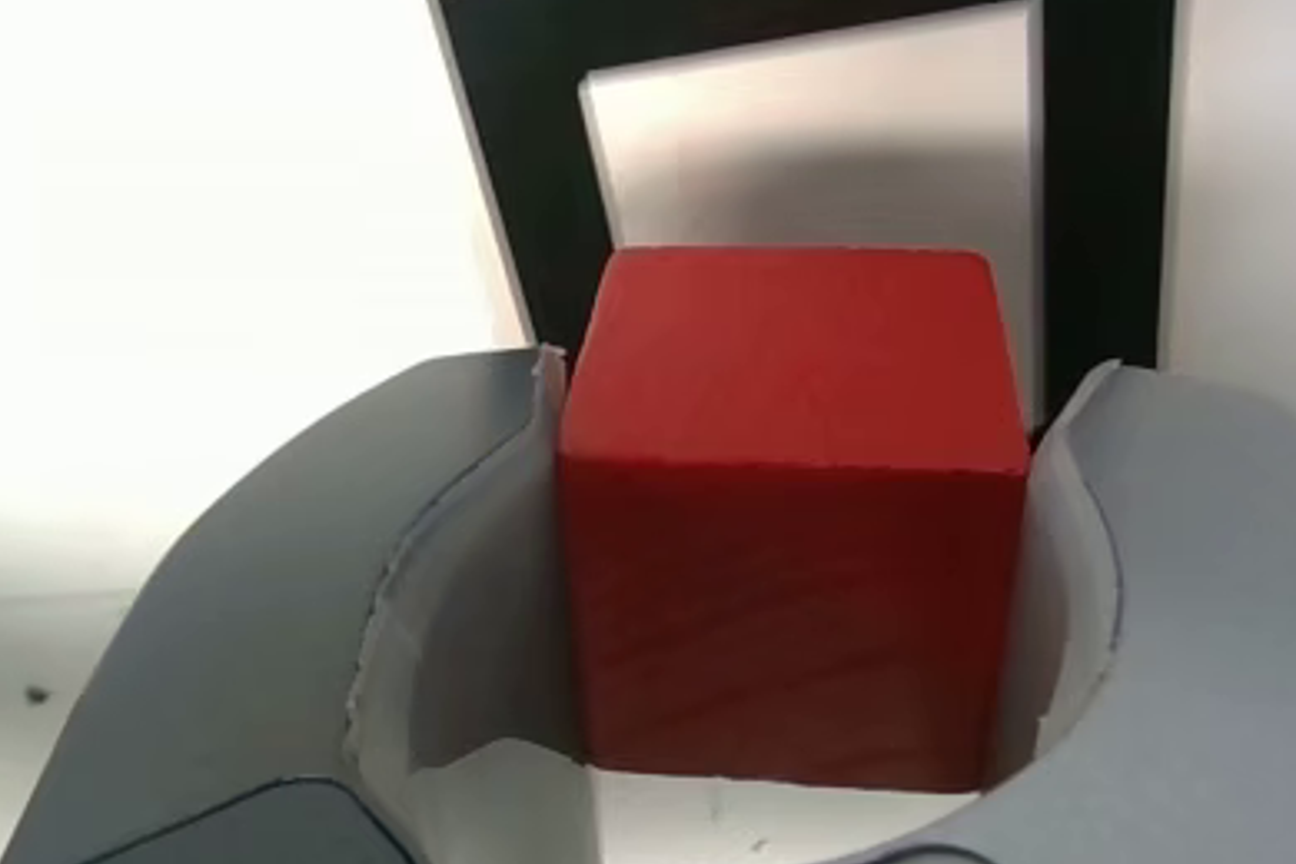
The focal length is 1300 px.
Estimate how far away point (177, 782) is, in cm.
7.6
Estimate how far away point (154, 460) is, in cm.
24.3
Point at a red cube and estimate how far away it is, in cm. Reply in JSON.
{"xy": [789, 446], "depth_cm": 10.8}
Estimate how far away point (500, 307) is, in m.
0.210
